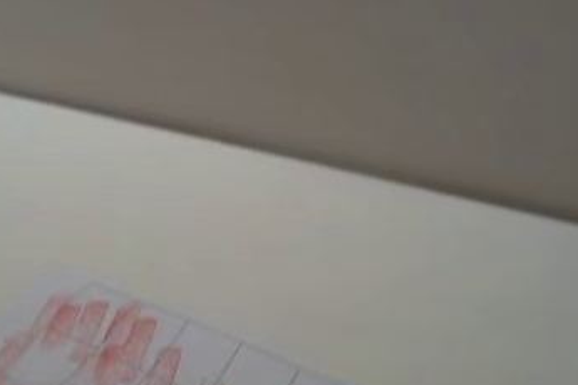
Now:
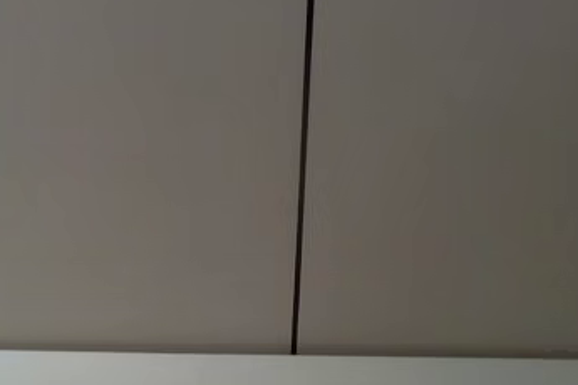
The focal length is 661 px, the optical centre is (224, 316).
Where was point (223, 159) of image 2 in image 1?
out of view
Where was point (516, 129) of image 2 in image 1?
out of view
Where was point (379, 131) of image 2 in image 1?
out of view
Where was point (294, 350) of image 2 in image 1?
out of view
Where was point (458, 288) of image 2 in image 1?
out of view
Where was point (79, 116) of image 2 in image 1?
out of view
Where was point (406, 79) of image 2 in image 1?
out of view
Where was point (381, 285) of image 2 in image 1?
out of view
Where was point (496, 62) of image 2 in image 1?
out of view
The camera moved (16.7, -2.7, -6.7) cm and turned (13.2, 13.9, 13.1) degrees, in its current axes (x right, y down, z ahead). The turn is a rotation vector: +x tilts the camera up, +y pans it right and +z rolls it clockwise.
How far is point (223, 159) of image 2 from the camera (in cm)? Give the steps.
In image 1: out of view, so can't triangulate
Depth ≈ 46.5 cm
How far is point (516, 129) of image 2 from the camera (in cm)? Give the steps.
In image 1: out of view, so can't triangulate
Depth ≈ 44.9 cm
